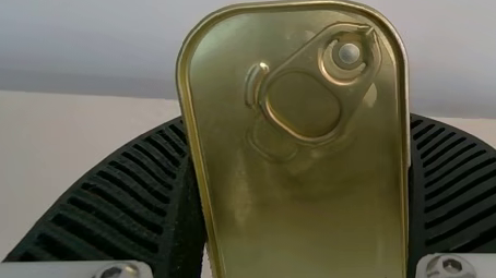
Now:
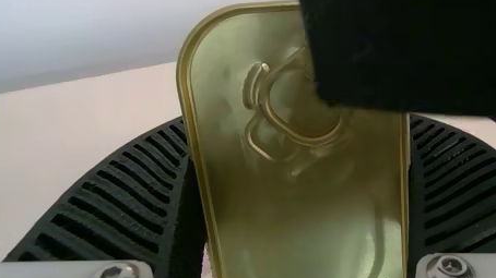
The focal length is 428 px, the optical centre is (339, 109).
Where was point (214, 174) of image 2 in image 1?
moved
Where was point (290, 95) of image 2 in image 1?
moved
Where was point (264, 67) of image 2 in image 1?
moved
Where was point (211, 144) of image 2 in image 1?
moved
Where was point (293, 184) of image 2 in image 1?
moved
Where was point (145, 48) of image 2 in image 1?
hidden
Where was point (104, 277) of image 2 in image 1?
on the gripper
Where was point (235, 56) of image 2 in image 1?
moved
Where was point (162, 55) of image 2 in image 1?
hidden
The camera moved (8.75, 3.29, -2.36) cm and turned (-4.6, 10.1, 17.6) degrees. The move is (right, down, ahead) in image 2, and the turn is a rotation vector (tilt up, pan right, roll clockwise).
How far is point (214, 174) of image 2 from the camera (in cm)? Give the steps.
Match in image 1: it moved, so can't triangulate
Depth by eye: about 10.1 cm
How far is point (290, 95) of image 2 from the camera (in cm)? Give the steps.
Match in image 1: it moved, so can't triangulate
Depth by eye: about 9.7 cm
